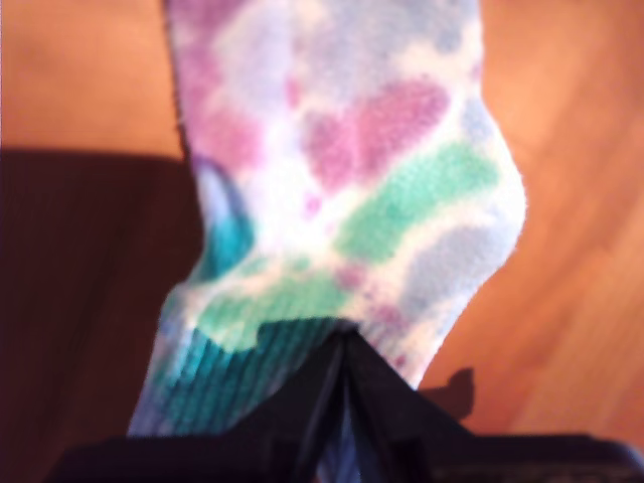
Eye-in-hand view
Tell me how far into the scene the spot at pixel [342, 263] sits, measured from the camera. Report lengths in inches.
approx. 4.6 in
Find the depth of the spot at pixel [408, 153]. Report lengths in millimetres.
approx. 113 mm
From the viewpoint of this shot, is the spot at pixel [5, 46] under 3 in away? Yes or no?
no
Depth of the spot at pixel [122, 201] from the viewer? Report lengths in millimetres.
approx. 106 mm
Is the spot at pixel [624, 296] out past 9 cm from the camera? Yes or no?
yes
